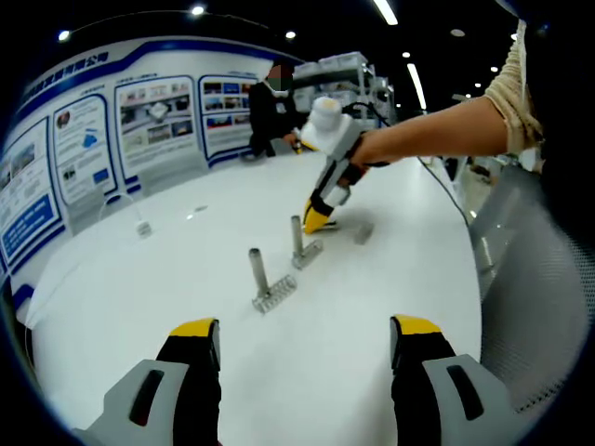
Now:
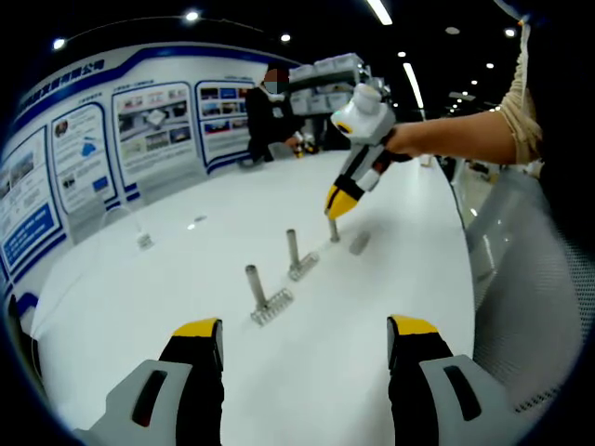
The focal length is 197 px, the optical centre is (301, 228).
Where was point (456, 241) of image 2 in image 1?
[458, 236]
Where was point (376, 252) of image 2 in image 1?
[379, 244]
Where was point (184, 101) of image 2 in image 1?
[187, 95]
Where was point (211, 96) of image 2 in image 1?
[214, 90]
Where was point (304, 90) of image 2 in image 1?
[307, 87]
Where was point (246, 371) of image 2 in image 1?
[247, 361]
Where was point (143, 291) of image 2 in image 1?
[141, 279]
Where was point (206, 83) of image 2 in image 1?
[210, 77]
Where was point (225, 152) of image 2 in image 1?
[227, 147]
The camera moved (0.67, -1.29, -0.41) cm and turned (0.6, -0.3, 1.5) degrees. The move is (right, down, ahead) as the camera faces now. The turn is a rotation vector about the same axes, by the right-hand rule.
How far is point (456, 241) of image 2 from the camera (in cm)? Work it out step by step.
Match in image 1: (458, 236)
Lens distortion: too large to triangulate
Estimated depth ≈ 27.6 cm
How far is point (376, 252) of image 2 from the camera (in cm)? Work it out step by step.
Match in image 1: (379, 244)
Lens distortion: small
Without the rotation = (379, 244) rotated by (-0.6, 0.3, -1.5) degrees = (381, 244)
Disparity in y = 244 − 252 = -8 px, too small to triangulate
Estimated depth ≈ 28.5 cm
